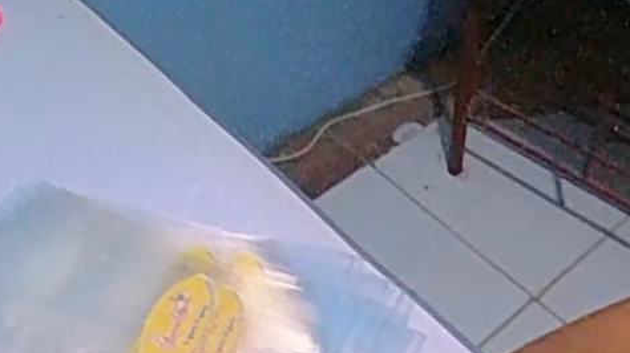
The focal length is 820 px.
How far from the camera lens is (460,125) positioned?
60.73 inches

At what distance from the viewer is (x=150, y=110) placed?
1.993 ft

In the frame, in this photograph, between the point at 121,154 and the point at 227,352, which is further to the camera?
the point at 121,154

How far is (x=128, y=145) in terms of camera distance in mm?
585

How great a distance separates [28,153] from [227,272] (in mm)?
188

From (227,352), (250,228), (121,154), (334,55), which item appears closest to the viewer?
(227,352)

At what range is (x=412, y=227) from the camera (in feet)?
4.989

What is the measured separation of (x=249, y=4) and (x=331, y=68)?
203 mm

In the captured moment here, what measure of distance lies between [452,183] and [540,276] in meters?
0.241

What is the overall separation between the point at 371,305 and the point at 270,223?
0.282 ft

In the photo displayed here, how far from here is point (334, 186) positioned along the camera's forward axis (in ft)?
5.109

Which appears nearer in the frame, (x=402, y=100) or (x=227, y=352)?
(x=227, y=352)

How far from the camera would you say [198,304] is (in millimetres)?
478

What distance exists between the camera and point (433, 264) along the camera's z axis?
1524 mm

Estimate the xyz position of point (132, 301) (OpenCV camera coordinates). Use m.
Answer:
(-0.110, 0.075, 0.499)

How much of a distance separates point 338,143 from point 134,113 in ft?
3.230

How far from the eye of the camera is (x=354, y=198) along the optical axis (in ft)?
5.087

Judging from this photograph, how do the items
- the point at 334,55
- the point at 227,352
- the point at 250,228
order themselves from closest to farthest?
1. the point at 227,352
2. the point at 250,228
3. the point at 334,55

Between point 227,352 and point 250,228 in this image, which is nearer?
point 227,352

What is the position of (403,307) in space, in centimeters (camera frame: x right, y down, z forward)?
(5.2, 7.7, 48.7)

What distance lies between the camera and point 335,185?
1.559 m

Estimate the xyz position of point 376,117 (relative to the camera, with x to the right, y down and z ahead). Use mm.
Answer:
(123, -118, 1624)

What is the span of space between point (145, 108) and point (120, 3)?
101.1 centimetres
